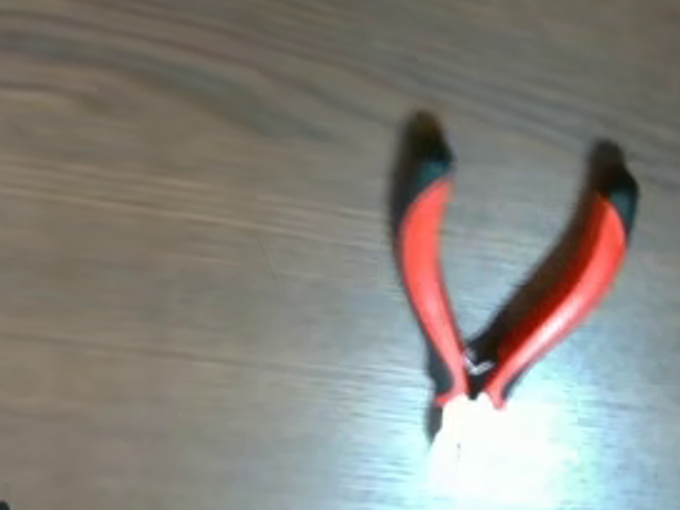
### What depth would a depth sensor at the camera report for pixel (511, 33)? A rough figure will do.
From the viewpoint of this photo, pixel (511, 33) is 22 centimetres away.

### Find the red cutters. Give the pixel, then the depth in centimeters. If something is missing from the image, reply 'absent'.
(423, 278), 23 centimetres

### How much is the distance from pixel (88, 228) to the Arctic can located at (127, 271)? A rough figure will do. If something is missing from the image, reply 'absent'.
absent

